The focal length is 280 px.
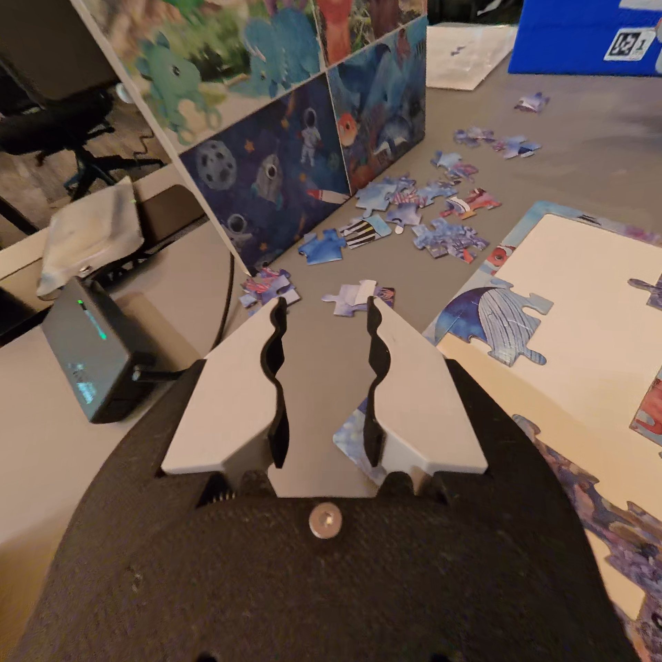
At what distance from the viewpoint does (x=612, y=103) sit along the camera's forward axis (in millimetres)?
349

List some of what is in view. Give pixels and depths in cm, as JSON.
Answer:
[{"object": "puzzle tray", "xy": [573, 272], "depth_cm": 22.5}, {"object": "picture board", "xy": [286, 125], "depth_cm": 23.0}]

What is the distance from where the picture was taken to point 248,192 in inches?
9.07

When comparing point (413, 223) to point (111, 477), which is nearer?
point (111, 477)

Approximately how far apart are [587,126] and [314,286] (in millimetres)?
387

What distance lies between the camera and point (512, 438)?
6.9cm

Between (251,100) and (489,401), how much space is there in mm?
249

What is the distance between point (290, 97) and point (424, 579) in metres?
0.292

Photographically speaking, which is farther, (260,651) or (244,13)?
(244,13)

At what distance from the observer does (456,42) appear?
527 millimetres

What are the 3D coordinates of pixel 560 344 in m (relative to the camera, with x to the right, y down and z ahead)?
(0.161, 0.010, 0.195)

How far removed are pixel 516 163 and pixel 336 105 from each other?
0.691 ft

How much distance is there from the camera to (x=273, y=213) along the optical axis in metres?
0.255

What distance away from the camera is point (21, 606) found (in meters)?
0.155

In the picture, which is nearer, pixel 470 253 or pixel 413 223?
pixel 470 253

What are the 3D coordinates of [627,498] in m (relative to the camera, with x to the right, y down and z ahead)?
(0.156, 0.088, 0.146)

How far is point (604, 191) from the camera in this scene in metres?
0.269

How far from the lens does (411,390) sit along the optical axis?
0.272 feet
